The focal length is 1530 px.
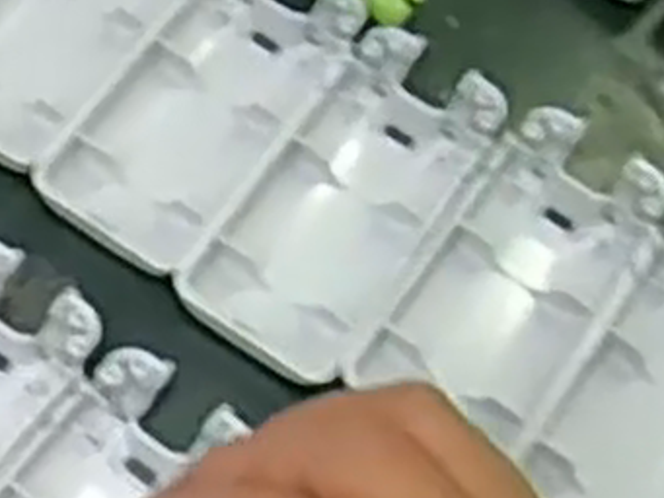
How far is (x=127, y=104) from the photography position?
399 mm

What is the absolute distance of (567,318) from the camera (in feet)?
1.253

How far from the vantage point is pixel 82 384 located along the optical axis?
0.359m

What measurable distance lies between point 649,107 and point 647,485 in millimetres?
105

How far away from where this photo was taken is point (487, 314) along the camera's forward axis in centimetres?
38.5

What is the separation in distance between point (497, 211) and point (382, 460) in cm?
11.9

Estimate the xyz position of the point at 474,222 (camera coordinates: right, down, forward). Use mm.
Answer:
(36, -7, 390)

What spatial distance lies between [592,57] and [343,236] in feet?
0.296

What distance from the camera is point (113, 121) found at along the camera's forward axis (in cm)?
39.7

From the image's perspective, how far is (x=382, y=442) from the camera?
29.2 cm

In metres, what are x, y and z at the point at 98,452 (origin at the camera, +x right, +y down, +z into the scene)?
(-0.055, 0.047, 0.362)

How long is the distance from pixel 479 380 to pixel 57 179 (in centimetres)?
11.6

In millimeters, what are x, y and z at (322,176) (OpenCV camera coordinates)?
(-3, -19, 393)

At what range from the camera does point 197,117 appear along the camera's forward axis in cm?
40.1

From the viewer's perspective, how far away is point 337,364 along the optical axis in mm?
367

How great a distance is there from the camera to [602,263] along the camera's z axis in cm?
39.2
